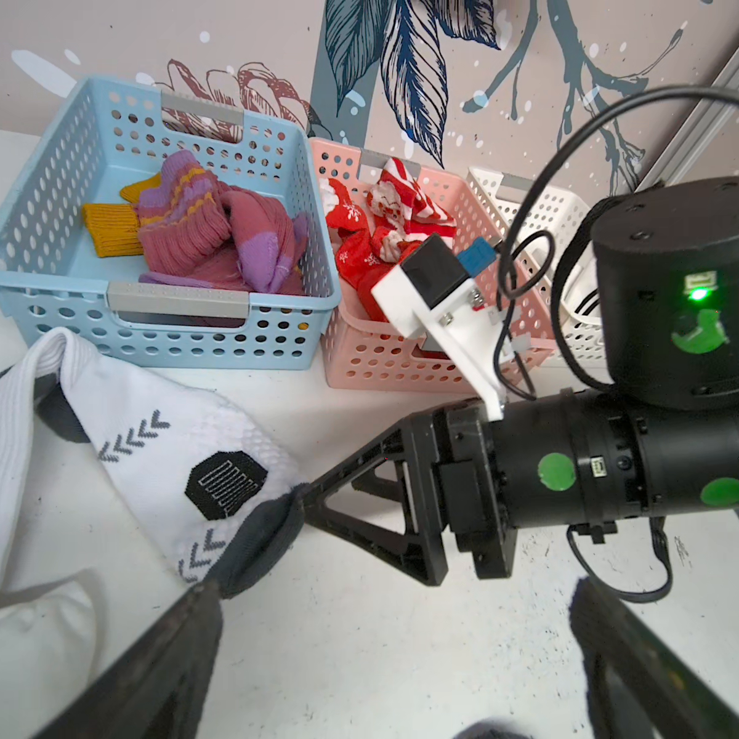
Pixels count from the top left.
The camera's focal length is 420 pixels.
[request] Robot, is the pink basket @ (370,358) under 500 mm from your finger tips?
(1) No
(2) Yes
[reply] (2)
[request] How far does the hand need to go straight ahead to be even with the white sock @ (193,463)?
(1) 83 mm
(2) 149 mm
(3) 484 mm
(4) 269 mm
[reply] (2)
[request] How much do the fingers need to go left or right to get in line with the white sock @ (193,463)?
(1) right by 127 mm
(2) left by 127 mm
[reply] (2)
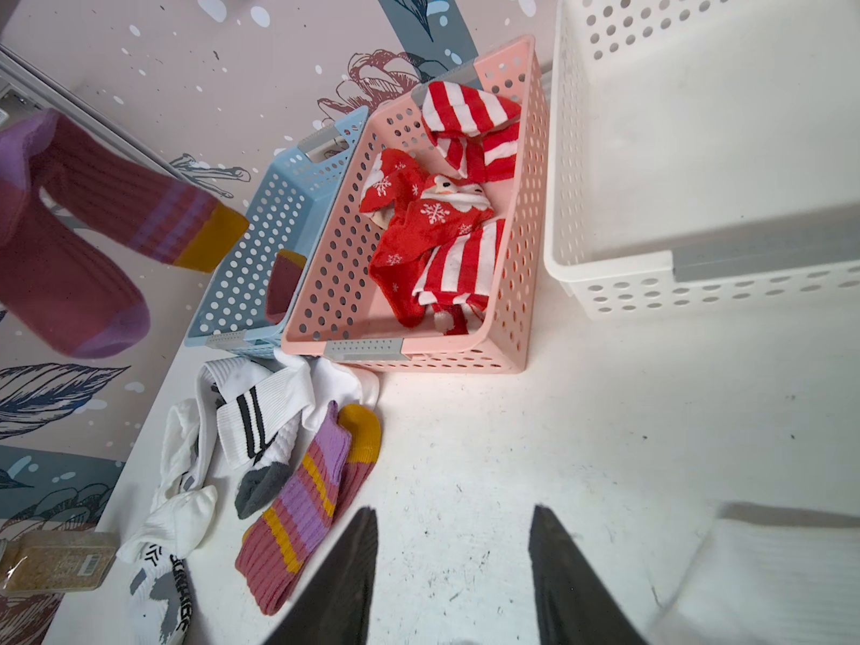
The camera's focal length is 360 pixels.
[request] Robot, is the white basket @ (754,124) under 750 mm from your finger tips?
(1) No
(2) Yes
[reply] (2)
